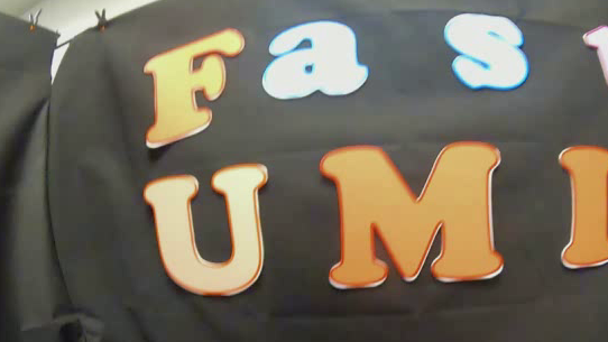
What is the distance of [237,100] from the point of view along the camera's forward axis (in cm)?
82.3

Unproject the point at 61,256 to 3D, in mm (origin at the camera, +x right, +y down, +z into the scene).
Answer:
(-671, 211, 827)

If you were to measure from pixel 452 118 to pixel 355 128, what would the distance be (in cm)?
20.0

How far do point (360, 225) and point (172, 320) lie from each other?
1.757 ft

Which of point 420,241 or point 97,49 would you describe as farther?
point 97,49

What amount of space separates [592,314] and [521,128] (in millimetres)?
504

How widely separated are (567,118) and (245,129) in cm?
70.7

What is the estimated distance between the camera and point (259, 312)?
2.444 ft

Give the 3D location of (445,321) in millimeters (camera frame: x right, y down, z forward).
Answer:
(290, 339, 646)

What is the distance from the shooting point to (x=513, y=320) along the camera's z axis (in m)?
0.616

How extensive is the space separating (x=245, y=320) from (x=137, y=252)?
343 mm

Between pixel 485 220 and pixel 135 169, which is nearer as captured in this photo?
pixel 485 220

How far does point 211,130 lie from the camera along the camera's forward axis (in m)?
0.828

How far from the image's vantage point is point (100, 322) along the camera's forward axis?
0.802 meters

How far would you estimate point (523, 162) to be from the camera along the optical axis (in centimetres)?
66.6

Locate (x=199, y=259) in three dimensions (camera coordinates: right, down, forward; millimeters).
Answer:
(-244, 221, 797)

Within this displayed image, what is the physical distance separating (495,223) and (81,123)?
1.088 meters

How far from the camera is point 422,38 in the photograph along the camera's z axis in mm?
749

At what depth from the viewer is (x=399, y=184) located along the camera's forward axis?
27.82 inches

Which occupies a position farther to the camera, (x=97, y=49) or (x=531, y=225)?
(x=97, y=49)

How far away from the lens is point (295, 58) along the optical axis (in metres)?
0.803
